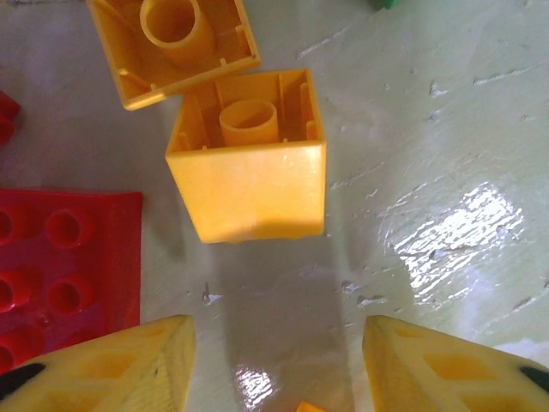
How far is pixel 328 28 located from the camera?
0.302 feet

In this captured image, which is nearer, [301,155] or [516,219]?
[301,155]

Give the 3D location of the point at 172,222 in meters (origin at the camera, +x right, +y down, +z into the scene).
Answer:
(-0.030, 0.005, 0.098)

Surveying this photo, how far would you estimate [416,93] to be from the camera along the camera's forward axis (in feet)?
0.303

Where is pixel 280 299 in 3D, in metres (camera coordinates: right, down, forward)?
(0.002, 0.028, 0.099)

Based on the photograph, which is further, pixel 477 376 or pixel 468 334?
pixel 468 334

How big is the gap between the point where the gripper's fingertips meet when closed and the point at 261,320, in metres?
0.008

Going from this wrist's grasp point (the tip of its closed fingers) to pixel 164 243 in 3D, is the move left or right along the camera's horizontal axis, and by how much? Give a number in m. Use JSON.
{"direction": "left", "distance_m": 0.034}

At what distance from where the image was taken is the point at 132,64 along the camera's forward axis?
3.10 inches

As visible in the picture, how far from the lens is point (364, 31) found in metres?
0.092

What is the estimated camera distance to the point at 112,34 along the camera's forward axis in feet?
0.243

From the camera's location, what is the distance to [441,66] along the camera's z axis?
9.2 centimetres

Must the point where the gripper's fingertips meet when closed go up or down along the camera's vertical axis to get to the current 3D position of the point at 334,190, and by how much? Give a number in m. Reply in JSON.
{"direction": "up", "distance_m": 0.034}

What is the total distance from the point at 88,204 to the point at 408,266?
86 millimetres

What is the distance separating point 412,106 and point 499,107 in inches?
0.94

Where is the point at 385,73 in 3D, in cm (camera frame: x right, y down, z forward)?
(3.1, -3.6, 9.2)

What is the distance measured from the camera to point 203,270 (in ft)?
0.325

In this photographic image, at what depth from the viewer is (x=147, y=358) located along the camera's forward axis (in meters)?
0.066

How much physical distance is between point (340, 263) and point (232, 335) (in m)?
0.039

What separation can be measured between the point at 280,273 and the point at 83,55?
84 mm

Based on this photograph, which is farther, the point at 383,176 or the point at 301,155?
the point at 383,176

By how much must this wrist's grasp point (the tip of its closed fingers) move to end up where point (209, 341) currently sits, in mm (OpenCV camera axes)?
(-21, 11, 6)

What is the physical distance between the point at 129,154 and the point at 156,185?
0.47 inches

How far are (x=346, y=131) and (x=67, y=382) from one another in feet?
0.277

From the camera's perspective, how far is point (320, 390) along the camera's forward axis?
0.101 meters
